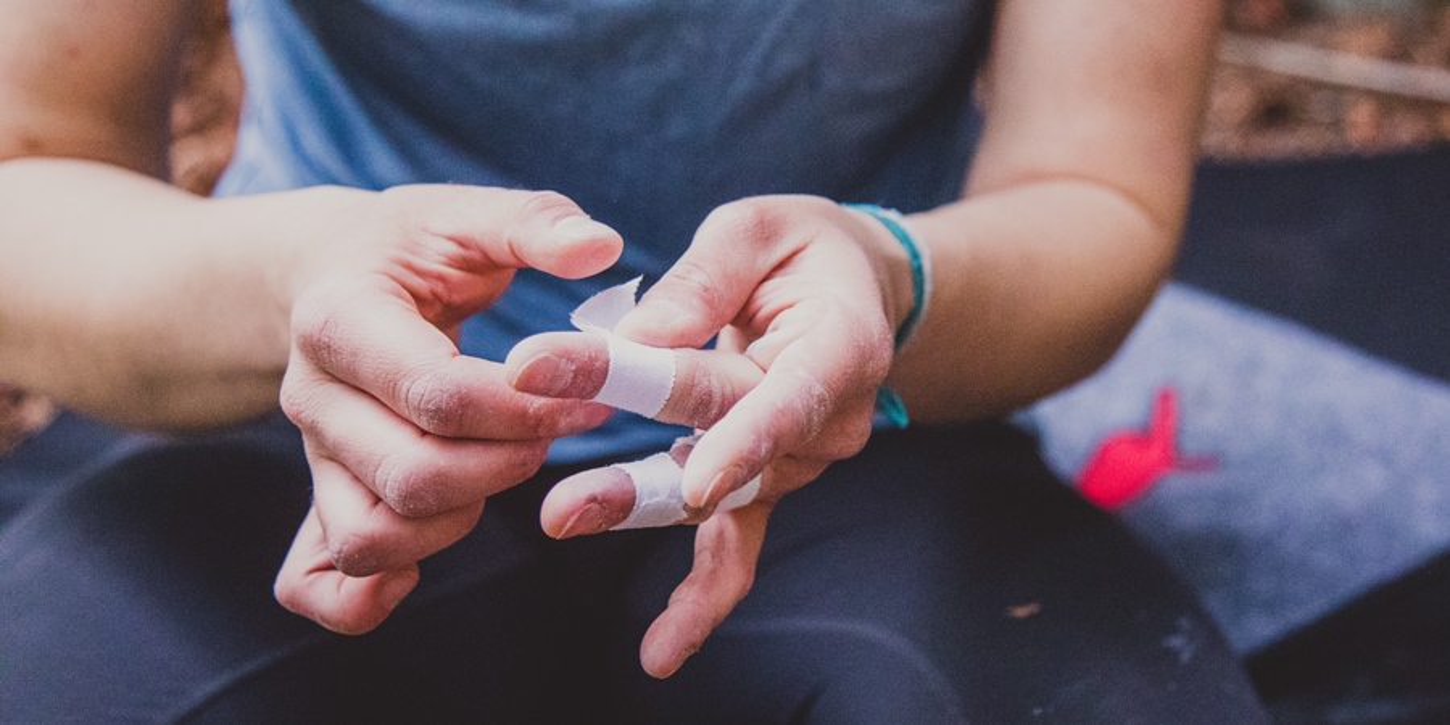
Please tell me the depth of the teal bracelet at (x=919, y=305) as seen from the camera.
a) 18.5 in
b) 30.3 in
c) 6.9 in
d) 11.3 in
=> a)
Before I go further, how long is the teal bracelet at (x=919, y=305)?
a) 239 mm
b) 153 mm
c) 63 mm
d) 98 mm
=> c)
